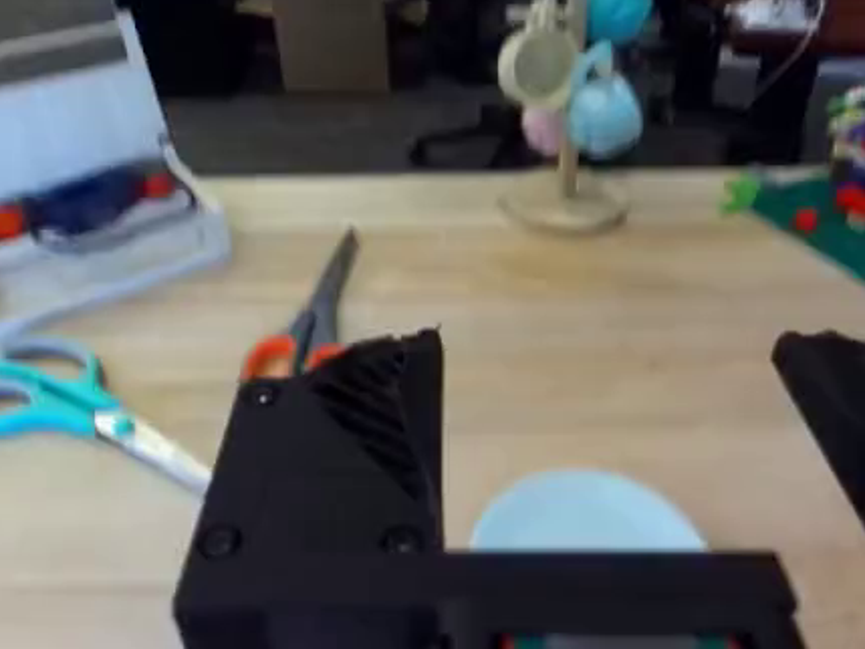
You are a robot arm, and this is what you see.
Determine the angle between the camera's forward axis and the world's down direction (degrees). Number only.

51

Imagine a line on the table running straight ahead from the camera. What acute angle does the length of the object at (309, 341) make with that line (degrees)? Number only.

22

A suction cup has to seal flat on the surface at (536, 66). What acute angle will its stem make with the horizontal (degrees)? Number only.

21

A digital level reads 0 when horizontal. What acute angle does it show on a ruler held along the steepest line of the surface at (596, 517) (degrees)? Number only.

6

